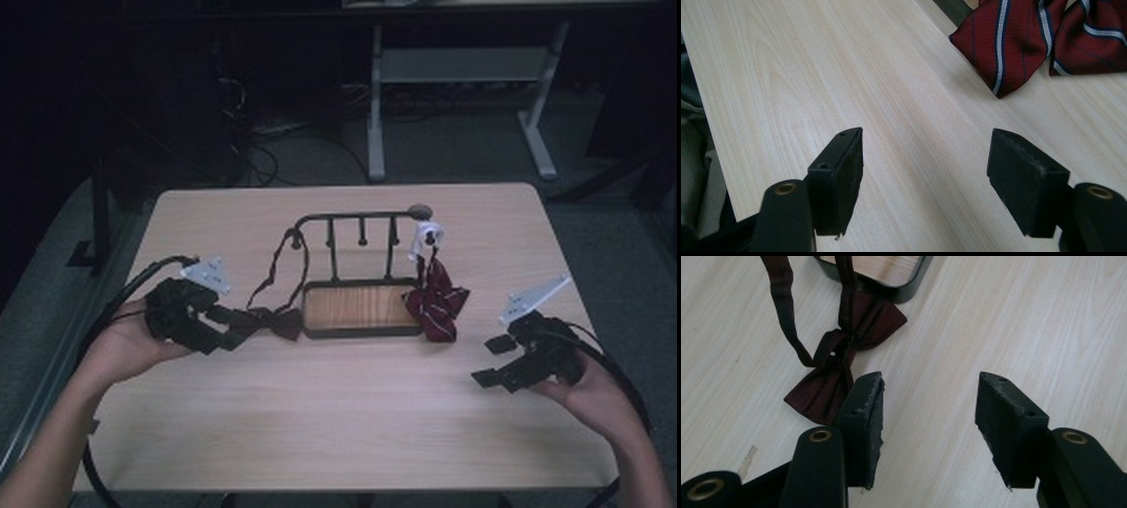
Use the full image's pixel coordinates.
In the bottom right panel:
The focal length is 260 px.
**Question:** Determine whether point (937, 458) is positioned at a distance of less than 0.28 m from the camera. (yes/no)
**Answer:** yes

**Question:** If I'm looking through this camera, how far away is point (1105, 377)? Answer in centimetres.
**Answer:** 21.8 cm

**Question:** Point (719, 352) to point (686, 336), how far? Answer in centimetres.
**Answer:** 3.8 cm

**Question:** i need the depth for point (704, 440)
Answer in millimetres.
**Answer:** 220 mm

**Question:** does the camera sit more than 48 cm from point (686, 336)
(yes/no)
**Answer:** no

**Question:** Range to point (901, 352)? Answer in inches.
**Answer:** 9.0 in

